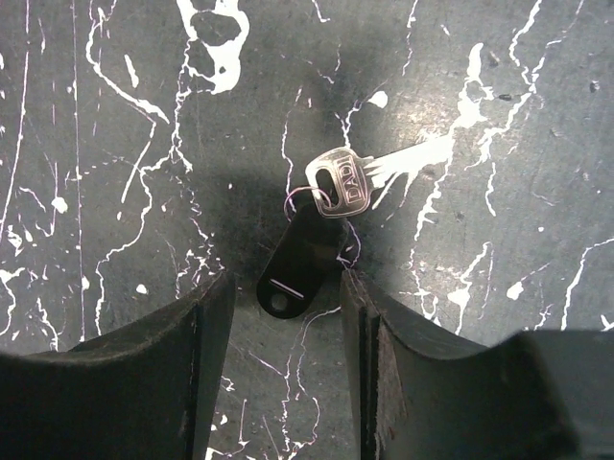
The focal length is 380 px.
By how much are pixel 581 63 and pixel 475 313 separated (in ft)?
0.313

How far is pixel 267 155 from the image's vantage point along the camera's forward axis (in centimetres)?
14.2

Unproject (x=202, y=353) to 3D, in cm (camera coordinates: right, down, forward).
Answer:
(-2.6, 3.0, 9.4)

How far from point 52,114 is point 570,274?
21.0 cm

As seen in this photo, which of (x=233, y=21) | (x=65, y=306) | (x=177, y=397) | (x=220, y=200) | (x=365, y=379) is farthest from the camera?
(x=65, y=306)

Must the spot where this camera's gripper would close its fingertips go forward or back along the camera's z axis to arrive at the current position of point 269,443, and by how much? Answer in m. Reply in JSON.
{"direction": "forward", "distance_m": 0.035}

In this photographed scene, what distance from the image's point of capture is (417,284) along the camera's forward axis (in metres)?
0.151

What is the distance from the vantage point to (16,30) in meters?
0.138

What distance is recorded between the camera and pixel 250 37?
13.0 cm

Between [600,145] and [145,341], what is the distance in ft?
0.500

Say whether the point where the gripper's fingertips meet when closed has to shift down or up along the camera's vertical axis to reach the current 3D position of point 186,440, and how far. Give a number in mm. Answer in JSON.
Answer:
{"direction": "down", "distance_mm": 28}

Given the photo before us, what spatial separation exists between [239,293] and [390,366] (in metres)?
0.101

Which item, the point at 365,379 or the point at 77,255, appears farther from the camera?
the point at 77,255

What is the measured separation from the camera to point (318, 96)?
13.3 centimetres

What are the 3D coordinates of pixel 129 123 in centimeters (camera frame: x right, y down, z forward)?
(-6.8, -4.2, 14.4)

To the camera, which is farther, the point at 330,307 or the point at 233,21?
the point at 330,307

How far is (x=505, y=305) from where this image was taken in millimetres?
149

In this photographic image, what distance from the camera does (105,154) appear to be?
14.9cm

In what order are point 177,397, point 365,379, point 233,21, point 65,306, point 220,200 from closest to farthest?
point 177,397, point 365,379, point 233,21, point 220,200, point 65,306

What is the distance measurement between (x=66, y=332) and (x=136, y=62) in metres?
0.128

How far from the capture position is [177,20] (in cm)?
13.1

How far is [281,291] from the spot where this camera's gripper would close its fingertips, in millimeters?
10

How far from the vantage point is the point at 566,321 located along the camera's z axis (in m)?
0.149

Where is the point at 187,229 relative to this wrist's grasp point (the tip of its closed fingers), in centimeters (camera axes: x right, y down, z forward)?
(-4.1, -1.8, 0.5)

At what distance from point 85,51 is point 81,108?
2.1 cm

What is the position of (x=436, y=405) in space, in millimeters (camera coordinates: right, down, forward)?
(19, 25, 54)
